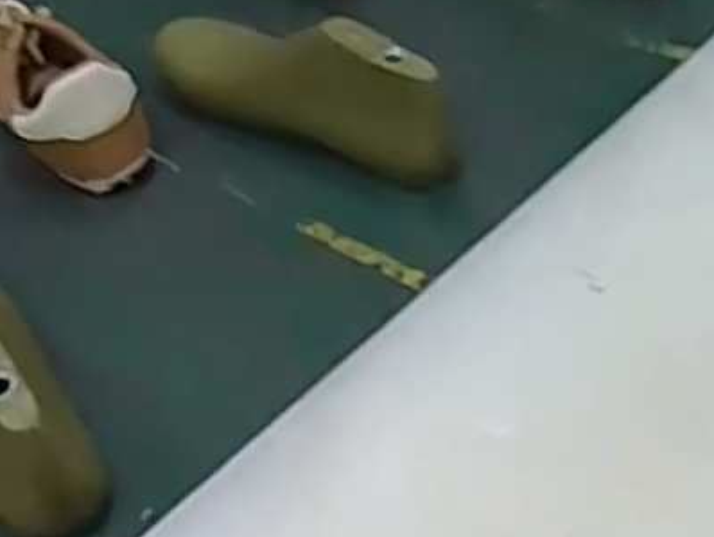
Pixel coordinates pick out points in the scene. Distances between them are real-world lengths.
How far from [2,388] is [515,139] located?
1.221 feet

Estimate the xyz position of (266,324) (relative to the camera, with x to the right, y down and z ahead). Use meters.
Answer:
(-0.051, 0.031, 0.692)

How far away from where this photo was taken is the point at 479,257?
0.64 metres

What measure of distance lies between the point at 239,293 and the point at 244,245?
0.04 m

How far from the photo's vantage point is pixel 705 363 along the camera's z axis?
1.902ft

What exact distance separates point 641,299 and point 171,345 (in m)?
0.26

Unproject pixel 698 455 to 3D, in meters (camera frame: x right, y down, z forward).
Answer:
(0.149, 0.082, 0.546)

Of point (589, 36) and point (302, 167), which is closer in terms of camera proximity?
point (302, 167)

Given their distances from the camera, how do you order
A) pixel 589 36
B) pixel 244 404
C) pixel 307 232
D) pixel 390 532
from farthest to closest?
pixel 589 36 > pixel 307 232 > pixel 244 404 > pixel 390 532

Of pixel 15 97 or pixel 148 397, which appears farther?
pixel 15 97

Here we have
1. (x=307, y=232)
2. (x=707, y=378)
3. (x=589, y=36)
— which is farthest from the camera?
(x=589, y=36)

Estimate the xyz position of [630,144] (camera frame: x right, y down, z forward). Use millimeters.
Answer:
(153, -69, 693)

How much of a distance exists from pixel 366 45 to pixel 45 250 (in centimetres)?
22.9

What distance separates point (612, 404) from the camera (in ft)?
1.86

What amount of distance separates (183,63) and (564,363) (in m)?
0.36

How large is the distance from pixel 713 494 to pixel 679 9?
1.478 ft

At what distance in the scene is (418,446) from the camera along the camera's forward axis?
54.7 cm

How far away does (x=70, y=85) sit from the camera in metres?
0.74

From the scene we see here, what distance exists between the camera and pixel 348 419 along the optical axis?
55.5cm

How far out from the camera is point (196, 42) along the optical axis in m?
0.81

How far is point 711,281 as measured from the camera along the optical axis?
618mm

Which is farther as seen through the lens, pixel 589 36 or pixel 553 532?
pixel 589 36

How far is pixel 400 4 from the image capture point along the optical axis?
0.91 metres
